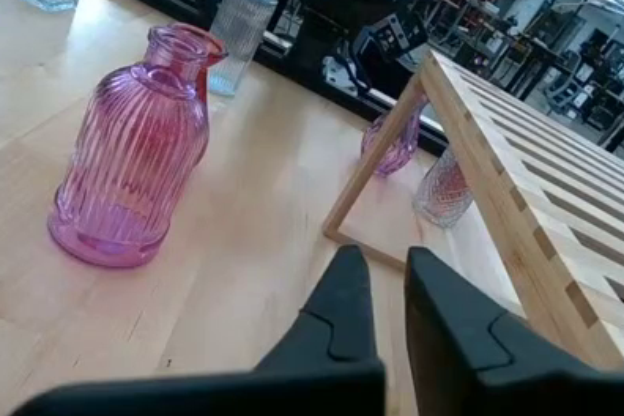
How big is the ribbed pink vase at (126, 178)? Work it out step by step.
Physical span ≈ 13.5 cm
Edges: (94, 262), (186, 26)
Span in pixels = sqrt((186 - 94)^2 + (262 - 26)^2) = 253 px
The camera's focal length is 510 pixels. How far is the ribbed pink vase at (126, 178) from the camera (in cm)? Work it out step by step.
Depth = focal length * physical span / span in pixels = 510 * 13.5 / 253 = 27.2 cm
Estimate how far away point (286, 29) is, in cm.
77.5
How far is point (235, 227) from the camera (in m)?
0.36
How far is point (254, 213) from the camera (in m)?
0.39
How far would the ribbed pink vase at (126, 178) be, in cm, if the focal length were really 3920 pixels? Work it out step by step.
Depth = focal length * physical span / span in pixels = 3920 * 13.5 / 253 = 209.2 cm
